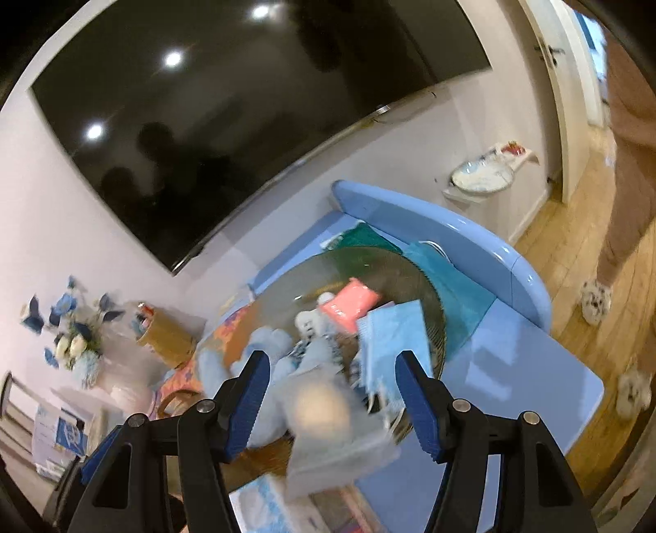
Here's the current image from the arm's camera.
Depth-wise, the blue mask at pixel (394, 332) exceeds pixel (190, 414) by 14.6 centimetres.
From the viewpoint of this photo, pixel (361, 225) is 45.5 centimetres away.
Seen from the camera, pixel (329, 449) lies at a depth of 15.9 centimetres.
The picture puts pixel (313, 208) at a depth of 54.4 centimetres.
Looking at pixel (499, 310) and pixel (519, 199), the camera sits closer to pixel (499, 310).
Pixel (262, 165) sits 35.7 centimetres from the camera.
